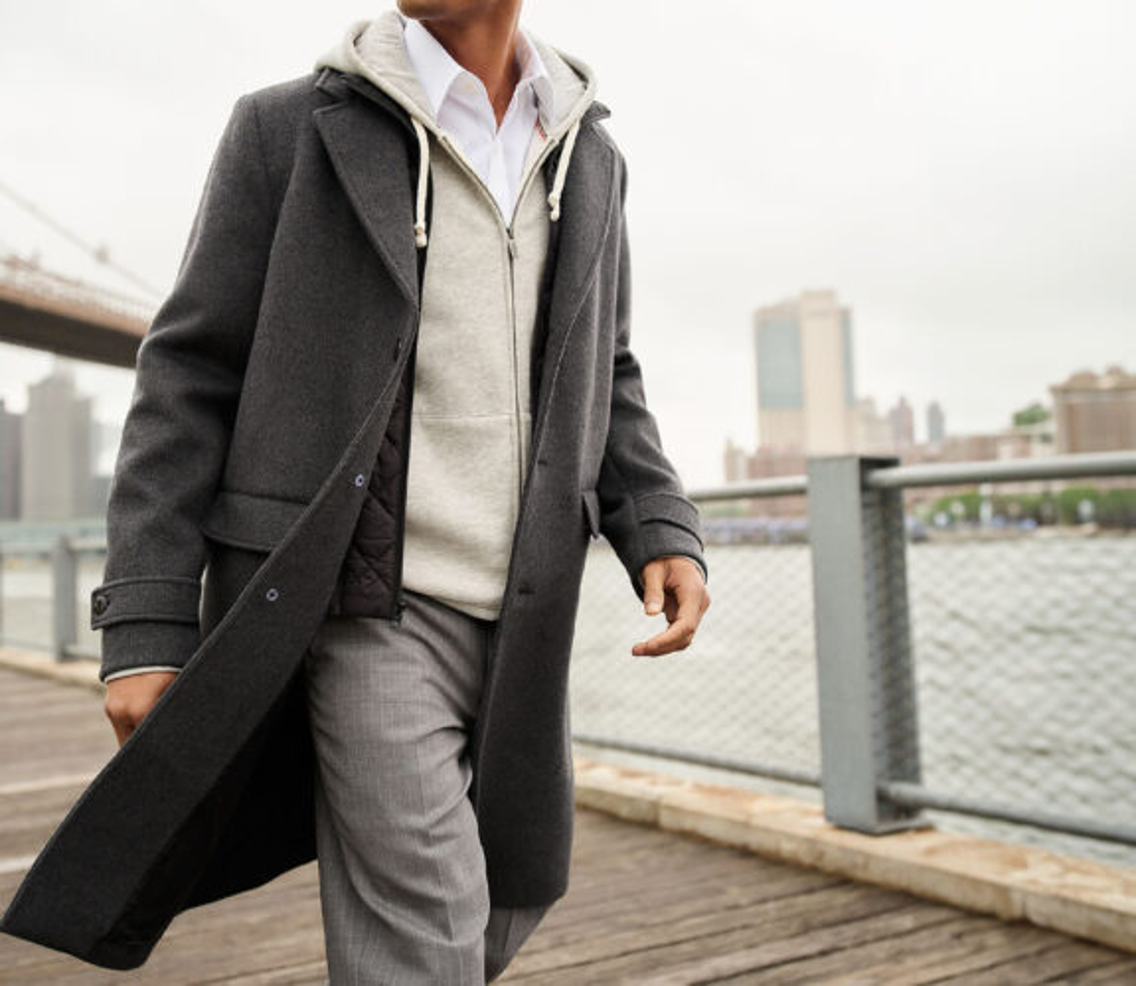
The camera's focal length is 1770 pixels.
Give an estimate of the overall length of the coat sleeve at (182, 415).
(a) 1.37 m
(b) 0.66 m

(b) 0.66 m

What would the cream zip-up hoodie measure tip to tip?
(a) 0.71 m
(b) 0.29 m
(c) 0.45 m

(a) 0.71 m

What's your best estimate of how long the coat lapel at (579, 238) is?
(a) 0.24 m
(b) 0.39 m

(b) 0.39 m

